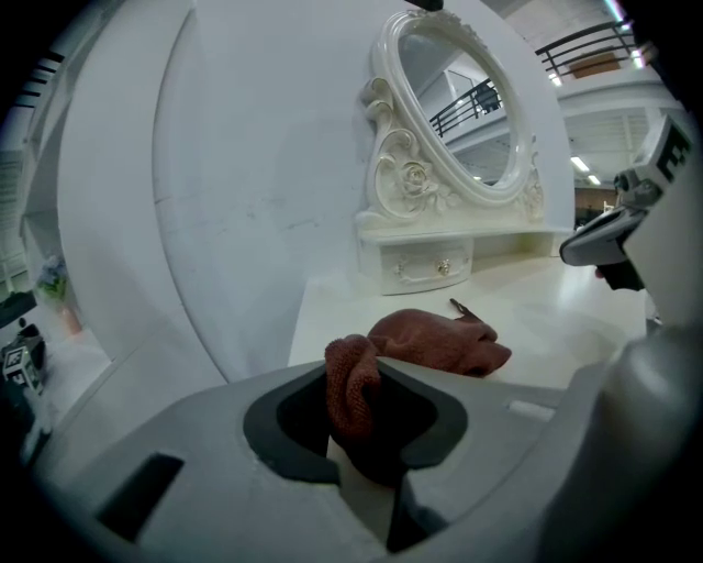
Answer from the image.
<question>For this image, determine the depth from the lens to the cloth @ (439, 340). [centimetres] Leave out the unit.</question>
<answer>10.7</answer>
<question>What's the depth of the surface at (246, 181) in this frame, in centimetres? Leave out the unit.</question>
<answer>28.5</answer>
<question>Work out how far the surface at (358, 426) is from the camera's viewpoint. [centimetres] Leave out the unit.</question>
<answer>7.1</answer>
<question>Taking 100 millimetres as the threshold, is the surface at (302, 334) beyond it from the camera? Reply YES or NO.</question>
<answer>YES.</answer>
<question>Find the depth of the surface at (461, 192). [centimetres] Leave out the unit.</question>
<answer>32.1</answer>
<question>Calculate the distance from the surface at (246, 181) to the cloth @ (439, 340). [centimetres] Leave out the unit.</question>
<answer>41.7</answer>
